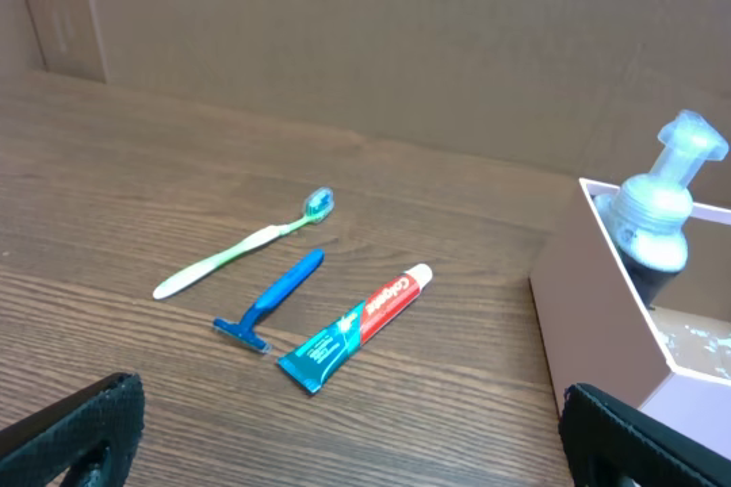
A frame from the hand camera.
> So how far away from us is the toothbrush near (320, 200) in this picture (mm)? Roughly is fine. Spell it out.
Four hundred seventeen millimetres.
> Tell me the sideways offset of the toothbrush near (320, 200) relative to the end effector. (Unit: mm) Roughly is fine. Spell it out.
Twenty-nine millimetres to the left.
